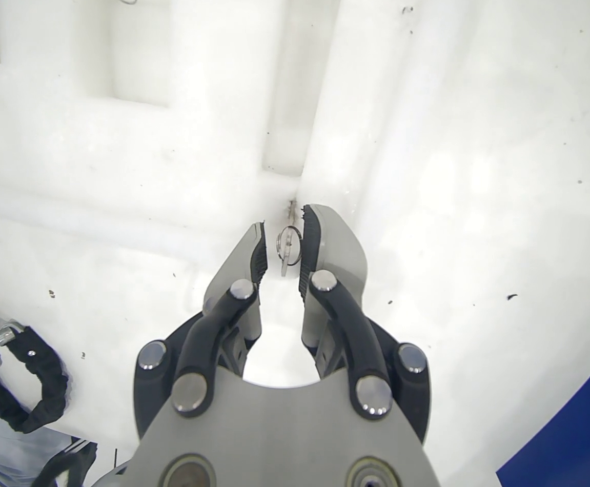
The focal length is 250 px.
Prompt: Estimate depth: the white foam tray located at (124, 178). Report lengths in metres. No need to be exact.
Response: Somewhere near 0.13 m.

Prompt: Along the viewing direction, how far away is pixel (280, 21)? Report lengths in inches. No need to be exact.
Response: Close to 4 in.

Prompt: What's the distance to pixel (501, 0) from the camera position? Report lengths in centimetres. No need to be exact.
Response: Somewhere near 10 cm.

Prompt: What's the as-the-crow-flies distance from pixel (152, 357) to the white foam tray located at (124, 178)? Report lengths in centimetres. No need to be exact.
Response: 11 cm

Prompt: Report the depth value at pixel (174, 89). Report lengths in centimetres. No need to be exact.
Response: 10 cm or so.

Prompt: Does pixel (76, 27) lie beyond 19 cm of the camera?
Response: no

